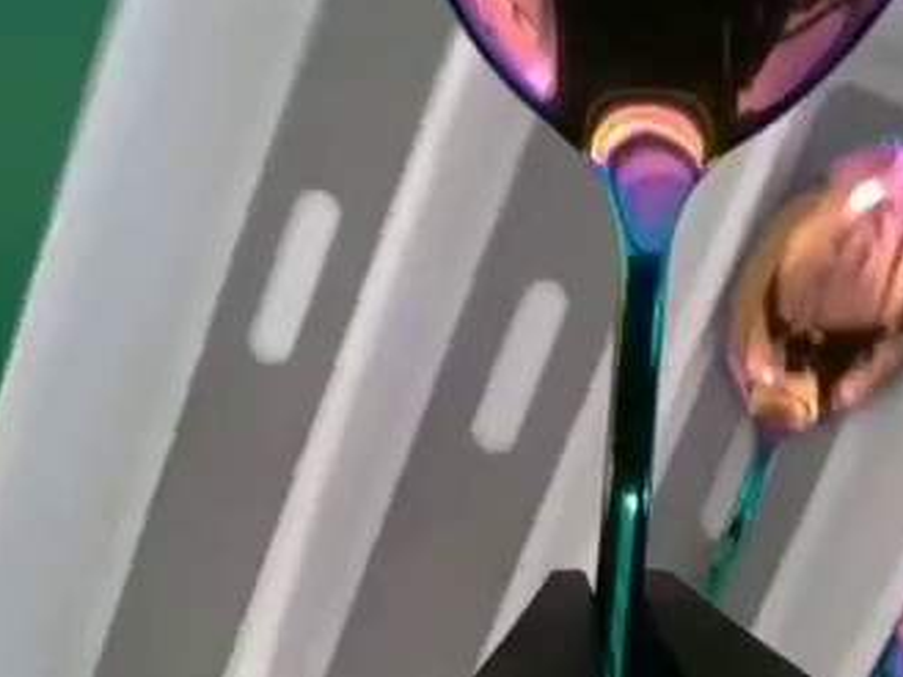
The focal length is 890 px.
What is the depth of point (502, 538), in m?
0.215
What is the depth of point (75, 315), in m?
0.171
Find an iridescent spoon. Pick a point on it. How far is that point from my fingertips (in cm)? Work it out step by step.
Where the fingertips would meet: at (614, 597), depth ≈ 10.9 cm
Iridescent spoon: at (841, 276), depth ≈ 17.6 cm
Forward = object depth - fingertip depth = 17.6 - 10.9 = 6.7 cm
Right of the fingertips ≈ 5.1 cm
Down from the fingertips ≈ -5.2 cm
Total distance = √(forward² + right² + down²) = √(6.7² + 5.1² + (-5.2)²) = 9.9 cm
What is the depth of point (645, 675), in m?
0.085
